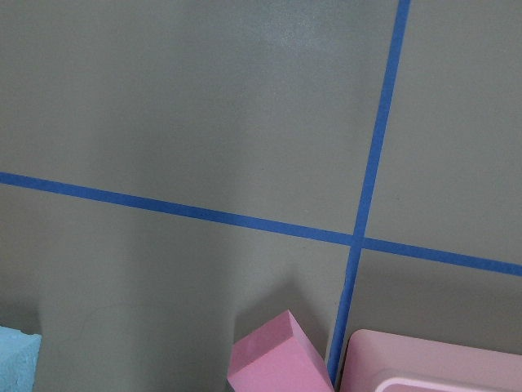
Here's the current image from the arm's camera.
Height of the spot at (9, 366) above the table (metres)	0.04
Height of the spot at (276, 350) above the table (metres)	0.06
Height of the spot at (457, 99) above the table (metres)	0.00
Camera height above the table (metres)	0.33
